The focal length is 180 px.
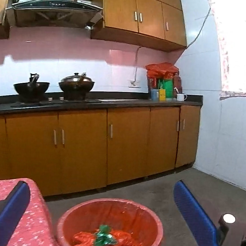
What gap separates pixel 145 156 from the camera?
1.572 m

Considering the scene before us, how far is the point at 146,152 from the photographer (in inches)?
61.76

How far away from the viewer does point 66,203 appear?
1.209 metres

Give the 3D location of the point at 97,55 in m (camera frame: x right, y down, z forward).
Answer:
(-0.260, -0.752, 1.809)

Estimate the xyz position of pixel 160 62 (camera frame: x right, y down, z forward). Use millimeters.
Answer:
(524, -815, 2234)

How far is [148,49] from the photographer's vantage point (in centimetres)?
211.9

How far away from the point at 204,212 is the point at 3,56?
1.875 m

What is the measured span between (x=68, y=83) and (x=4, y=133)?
650mm

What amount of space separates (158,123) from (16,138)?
1.194m

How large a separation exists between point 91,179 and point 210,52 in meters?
1.798

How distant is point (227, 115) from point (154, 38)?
112.3 centimetres

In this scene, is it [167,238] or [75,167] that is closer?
[167,238]

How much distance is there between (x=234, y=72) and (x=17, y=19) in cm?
214.1

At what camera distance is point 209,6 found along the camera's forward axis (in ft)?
5.008

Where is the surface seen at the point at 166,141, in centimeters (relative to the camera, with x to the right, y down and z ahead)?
(43.1, 17.3, 166.8)

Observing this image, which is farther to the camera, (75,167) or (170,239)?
(75,167)

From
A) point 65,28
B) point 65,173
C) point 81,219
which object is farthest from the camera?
point 65,28

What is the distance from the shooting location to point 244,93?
1381 mm

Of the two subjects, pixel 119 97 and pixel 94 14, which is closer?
pixel 94 14

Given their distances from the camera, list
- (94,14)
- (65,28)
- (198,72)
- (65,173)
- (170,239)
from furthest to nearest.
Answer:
(198,72)
(65,28)
(94,14)
(65,173)
(170,239)

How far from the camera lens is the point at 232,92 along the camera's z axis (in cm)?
149.8

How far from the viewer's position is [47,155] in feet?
3.762

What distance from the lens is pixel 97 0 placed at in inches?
58.25
